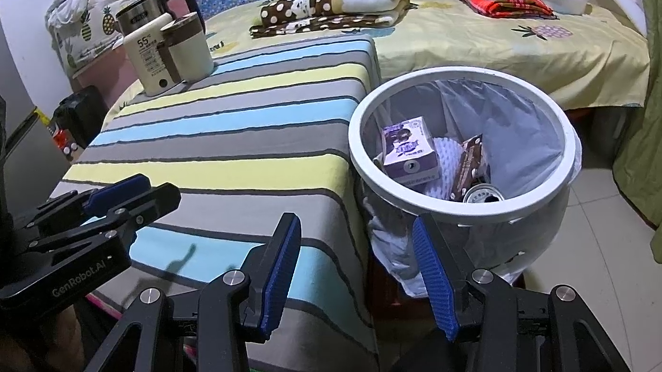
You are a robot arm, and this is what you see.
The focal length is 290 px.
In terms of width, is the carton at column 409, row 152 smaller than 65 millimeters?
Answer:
Yes.
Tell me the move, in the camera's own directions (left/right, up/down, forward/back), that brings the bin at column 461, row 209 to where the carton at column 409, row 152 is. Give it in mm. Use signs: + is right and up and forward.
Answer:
-26, 41, 73
